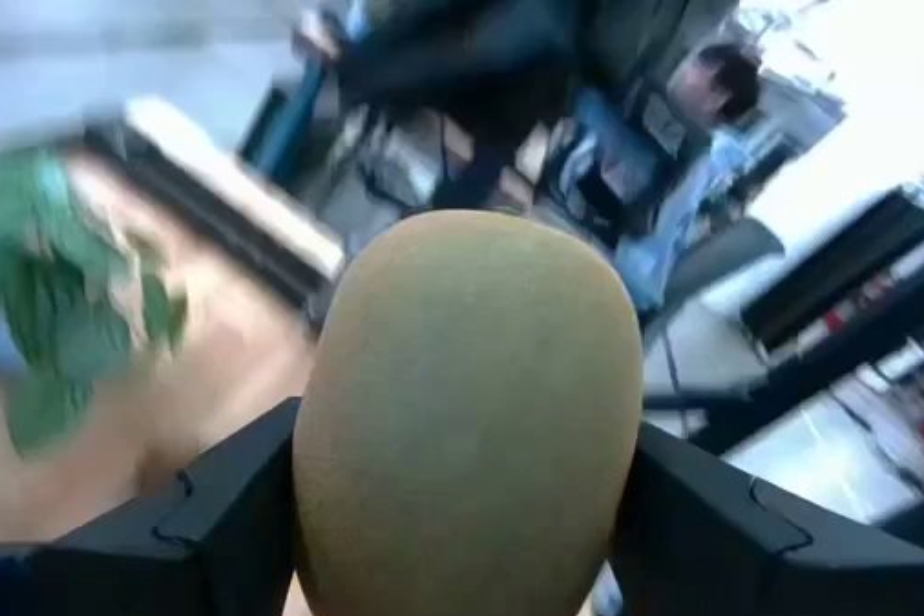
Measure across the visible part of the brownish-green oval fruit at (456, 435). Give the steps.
Real size: about 4.7 cm
Edge pixels: (296, 435), (634, 435)
Size in pixels = 634 - 296 = 338 px
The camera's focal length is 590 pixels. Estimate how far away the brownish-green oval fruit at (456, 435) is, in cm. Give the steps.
Distance = focal length * real size / size in pixels = 590 * 4.7 / 338 = 8.2 cm
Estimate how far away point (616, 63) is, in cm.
22.8
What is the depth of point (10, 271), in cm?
34.6
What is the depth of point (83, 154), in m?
0.635
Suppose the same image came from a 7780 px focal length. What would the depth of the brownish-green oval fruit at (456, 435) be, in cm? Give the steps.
Distance = focal length * real size / size in pixels = 7780 * 4.7 / 338 = 108.2 cm
